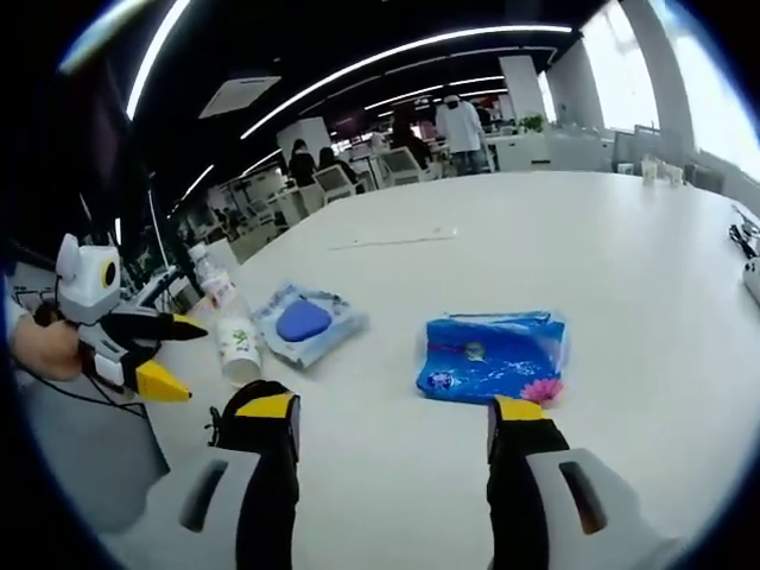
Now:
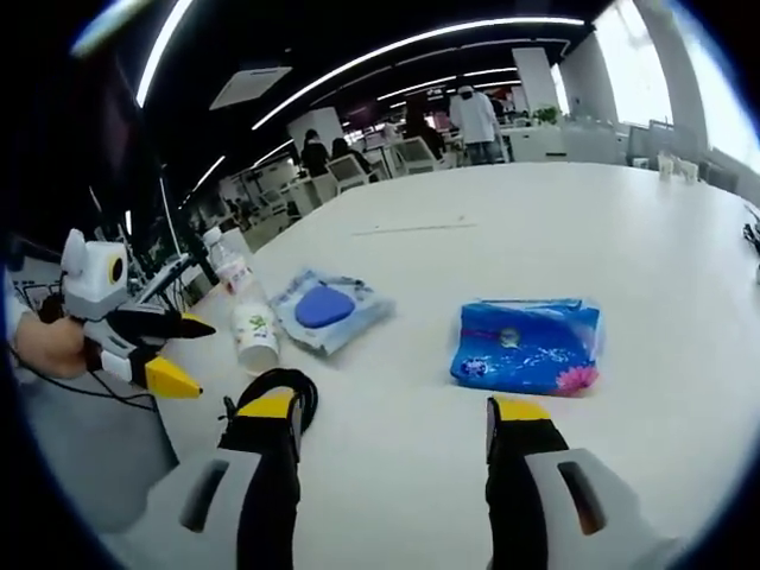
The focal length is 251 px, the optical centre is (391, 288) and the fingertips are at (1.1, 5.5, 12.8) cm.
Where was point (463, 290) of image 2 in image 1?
[435, 304]
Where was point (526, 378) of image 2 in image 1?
[490, 390]
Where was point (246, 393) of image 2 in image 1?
[230, 403]
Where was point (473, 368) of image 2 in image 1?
[439, 381]
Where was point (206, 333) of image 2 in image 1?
[198, 335]
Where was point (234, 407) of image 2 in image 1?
[220, 416]
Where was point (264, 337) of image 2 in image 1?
[246, 351]
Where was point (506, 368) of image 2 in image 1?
[471, 381]
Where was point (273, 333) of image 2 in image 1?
[255, 346]
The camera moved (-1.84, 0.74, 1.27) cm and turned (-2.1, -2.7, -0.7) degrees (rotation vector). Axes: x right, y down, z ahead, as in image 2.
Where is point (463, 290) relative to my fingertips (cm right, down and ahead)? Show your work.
Match in image 1: (435, 304)
Lens distortion: too large to triangulate
Depth by eye ≈ 30.0 cm
Right of the camera ≈ 8.9 cm
Down from the camera ≈ 0.2 cm
From the fingertips = (right, down, depth) - fingertips = (8.9, 0.2, 30.0) - (1.1, 5.5, 12.8) = (7.8, -5.3, 17.2) cm
Between the fingers? no
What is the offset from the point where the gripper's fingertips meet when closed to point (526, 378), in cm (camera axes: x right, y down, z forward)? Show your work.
Match in image 1: (490, 390)
Lens distortion: too large to triangulate
Depth by eye ≈ 17.3 cm
Right of the camera ≈ 11.0 cm
Down from the camera ≈ 7.3 cm
From the fingertips = (right, down, depth) - fingertips = (11.0, 7.3, 17.3) - (1.1, 5.5, 12.8) = (9.9, 1.8, 4.5) cm
Between the fingers? no
